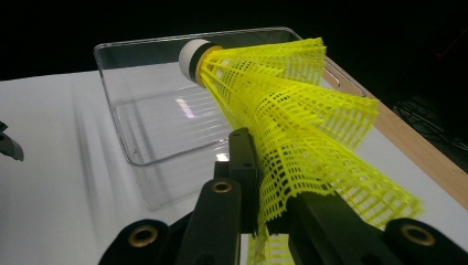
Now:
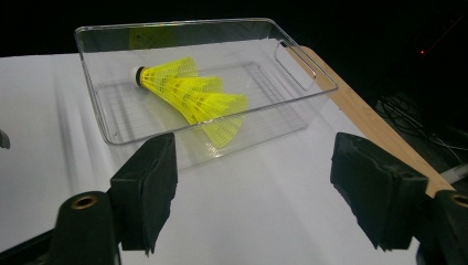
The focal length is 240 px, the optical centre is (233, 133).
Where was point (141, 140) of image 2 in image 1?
[165, 160]
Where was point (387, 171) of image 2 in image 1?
on the gripper
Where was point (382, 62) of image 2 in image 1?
[396, 66]
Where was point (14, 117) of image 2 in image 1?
[35, 137]
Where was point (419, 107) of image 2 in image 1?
[439, 111]
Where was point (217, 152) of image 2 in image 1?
hidden
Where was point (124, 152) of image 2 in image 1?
[146, 174]
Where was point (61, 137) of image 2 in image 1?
[80, 156]
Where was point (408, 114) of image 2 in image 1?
[427, 118]
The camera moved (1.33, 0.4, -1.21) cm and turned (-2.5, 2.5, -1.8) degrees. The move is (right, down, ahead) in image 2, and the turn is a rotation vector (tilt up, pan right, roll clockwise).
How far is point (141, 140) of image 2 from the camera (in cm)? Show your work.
In image 1: (165, 160)
Lens distortion: small
Corrected for the turn = (165, 160) rotated by (2.5, -2.5, 1.8) degrees = (153, 147)
Shift in x = 153 − 141 = 12 px
Pixels from centre = 153 − 233 = -80 px
Depth = (focal length × move right − pixels from centre × move ahead) / shift = (240 × 1.33 − (-80) × (-1.21)) / 12 = (319.2 − 96.8) / 12 = 222.4 / 12 = 18.5 cm
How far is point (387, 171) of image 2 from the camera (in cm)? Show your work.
In image 1: it moves with the camera, so can't triangulate
Estimated depth ≈ 6.7 cm
